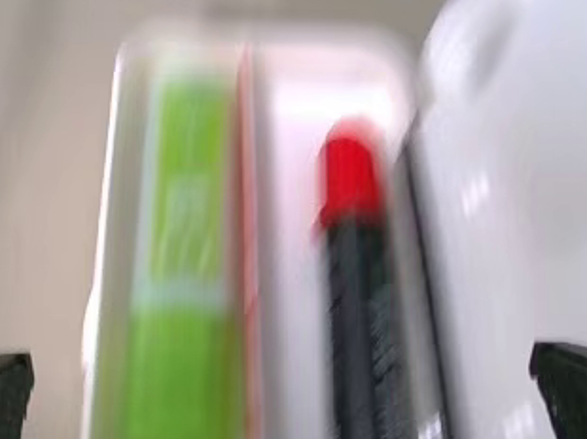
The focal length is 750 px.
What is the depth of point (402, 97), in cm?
22.1
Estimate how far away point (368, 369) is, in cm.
17.0
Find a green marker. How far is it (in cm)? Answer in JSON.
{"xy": [186, 366], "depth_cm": 16.7}
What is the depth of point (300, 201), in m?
0.21
